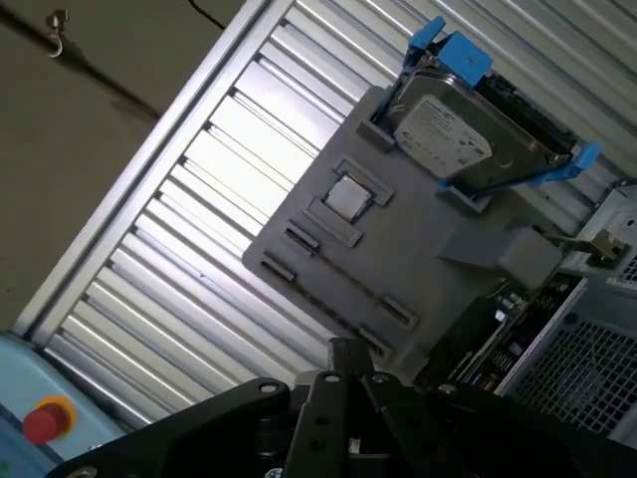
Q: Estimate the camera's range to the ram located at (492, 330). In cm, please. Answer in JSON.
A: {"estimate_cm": 29.5}
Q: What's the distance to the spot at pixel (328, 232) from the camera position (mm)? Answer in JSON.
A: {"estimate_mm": 359}
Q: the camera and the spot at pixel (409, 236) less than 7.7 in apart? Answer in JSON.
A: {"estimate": false}
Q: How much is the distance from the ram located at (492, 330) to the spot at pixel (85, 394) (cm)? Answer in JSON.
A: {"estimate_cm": 37.2}
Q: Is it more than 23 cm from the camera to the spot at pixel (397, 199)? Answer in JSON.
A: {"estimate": true}
